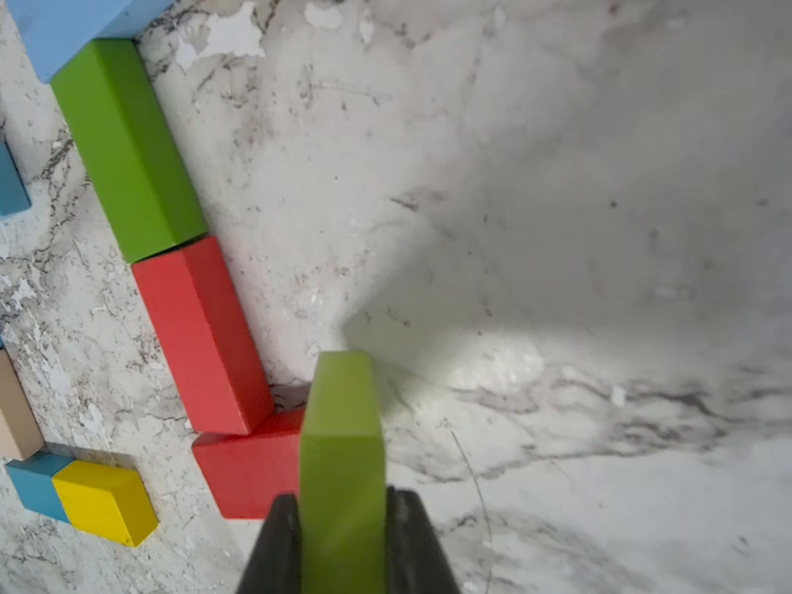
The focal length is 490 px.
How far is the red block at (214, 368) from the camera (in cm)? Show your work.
Actual span ≈ 6.0 cm
Endpoints: (172, 251), (239, 434)
Span in the image = sqrt((239 - 172)^2 + (434 - 251)^2) = 195 px
Depth = focal length * actual span / span in the image = 490 * 6.0 / 195 = 15.1 cm
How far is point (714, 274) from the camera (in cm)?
9.3
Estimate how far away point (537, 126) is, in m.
0.10
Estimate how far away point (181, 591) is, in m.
0.26
